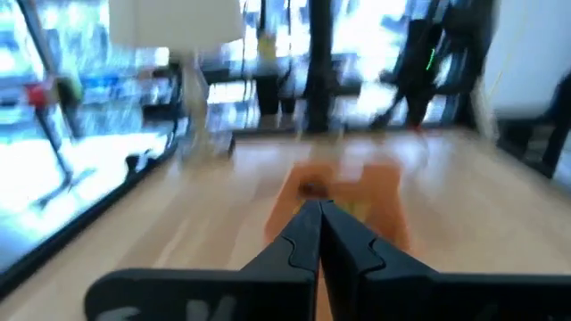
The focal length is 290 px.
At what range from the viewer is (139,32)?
0.493 m

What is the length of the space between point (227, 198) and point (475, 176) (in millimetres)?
421

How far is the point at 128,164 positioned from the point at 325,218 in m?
0.663

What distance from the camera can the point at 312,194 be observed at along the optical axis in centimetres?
41.1

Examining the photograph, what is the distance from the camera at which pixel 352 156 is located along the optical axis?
61.0 cm

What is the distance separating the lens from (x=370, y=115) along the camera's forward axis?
0.767 m

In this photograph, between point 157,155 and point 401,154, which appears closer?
point 401,154

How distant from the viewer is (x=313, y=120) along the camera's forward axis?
73.3cm

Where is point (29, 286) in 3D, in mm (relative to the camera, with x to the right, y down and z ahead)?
(-296, 141, 328)

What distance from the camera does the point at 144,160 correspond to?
637mm

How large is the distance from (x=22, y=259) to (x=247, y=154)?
16.21 inches

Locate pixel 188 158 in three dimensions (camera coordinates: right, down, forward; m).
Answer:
(-0.217, -0.012, 0.630)

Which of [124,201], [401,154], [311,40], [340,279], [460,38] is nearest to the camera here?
[340,279]

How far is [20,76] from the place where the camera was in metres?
2.434

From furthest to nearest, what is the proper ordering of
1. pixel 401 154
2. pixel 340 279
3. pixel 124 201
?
1. pixel 401 154
2. pixel 124 201
3. pixel 340 279

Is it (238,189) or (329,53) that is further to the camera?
(329,53)

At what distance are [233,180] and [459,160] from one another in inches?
17.08

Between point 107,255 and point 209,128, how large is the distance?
35.6 cm

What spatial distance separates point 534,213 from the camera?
0.382 m

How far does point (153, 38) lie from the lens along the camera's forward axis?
0.497 meters

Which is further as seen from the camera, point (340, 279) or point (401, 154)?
point (401, 154)

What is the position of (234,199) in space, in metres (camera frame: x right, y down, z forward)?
(-0.089, 0.059, 0.480)

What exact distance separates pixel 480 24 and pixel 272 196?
16.54 inches
